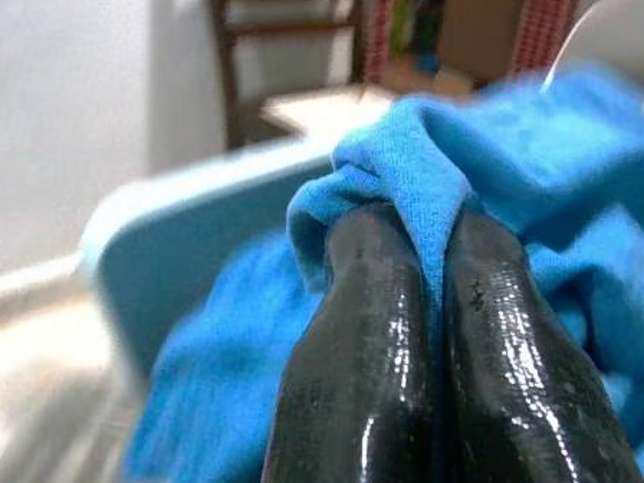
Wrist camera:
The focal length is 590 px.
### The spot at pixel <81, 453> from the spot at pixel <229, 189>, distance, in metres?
They're about 0.761 metres apart.

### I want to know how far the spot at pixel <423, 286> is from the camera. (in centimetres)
The camera is 7.1 centimetres from the spot at pixel <423, 286>.

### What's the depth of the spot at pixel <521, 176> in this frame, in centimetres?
Its depth is about 10.4 centimetres.

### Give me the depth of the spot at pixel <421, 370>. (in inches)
I'd estimate 2.4 inches.

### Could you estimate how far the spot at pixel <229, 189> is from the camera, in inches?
Roughly 15.3 inches from the viewpoint.

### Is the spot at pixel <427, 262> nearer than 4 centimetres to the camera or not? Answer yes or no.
no

